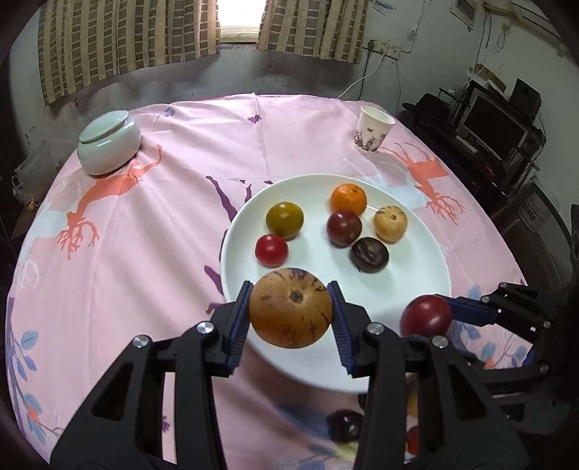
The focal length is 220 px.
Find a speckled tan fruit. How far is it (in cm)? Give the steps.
Location: (290, 302)
Edges: (248, 308), (332, 308)
Size in the image = 332 - 248 = 84 px
Physical size: about 3.9 cm
Depth = focal length * physical size / size in the image = 220 * 3.9 / 84 = 10.2 cm
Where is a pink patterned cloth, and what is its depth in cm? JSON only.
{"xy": [119, 256], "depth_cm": 20.7}
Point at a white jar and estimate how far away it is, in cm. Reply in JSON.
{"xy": [109, 141], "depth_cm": 26.0}
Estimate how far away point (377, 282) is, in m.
0.232
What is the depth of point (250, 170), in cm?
32.9
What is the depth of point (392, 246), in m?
0.265
